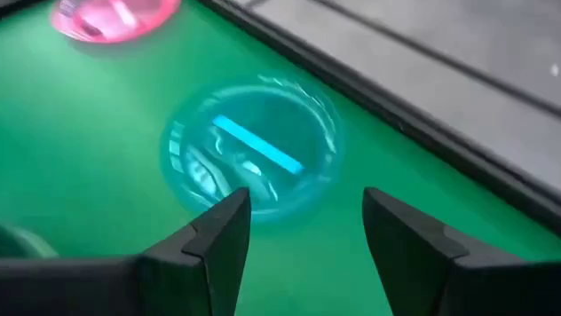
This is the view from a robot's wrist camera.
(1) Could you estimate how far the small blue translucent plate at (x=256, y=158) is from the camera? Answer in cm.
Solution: about 25.3 cm
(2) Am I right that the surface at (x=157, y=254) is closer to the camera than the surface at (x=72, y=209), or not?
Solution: yes
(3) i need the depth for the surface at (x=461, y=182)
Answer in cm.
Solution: about 23.2 cm
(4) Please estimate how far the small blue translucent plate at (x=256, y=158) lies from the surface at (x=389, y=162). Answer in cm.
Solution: about 11.4 cm
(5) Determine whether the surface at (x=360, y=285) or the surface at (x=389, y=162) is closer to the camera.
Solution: the surface at (x=360, y=285)
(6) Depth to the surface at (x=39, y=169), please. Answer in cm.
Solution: about 26.1 cm
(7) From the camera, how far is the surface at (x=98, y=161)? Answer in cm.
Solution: about 26.2 cm
